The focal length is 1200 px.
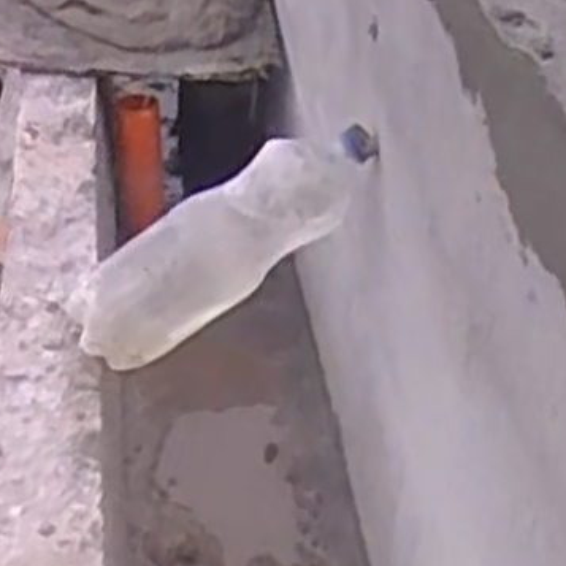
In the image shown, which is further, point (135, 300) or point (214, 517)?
point (214, 517)

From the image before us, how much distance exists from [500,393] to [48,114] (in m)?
0.80

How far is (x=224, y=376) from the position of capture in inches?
54.29

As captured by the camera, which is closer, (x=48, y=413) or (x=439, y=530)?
(x=439, y=530)

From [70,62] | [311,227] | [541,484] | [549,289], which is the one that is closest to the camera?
[549,289]

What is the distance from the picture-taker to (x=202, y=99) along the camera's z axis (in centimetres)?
161.0

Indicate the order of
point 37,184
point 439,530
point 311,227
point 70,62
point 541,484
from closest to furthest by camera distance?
point 541,484, point 439,530, point 311,227, point 37,184, point 70,62

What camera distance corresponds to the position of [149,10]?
1.43m

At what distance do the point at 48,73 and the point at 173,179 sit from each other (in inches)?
14.98

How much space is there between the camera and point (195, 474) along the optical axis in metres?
1.29

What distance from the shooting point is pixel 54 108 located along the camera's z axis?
4.385 feet

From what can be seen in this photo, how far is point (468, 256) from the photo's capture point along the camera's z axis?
0.70 metres

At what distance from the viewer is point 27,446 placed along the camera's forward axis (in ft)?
3.06

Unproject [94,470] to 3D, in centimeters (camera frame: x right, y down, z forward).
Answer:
(-14.5, 14.3, 91.7)

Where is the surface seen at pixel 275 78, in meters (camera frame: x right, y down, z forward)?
(-0.010, -0.245, 1.426)

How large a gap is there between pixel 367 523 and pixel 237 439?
190 mm

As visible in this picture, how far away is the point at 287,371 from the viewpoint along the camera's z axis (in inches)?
53.95

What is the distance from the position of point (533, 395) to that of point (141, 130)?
0.96m

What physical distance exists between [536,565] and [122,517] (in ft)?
2.12

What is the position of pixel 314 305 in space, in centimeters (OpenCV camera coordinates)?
(3.5, 2.4, 134.3)

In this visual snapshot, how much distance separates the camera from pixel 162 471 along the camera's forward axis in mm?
1283

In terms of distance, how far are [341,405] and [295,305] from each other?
165mm

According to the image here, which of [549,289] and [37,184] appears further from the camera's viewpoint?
[37,184]
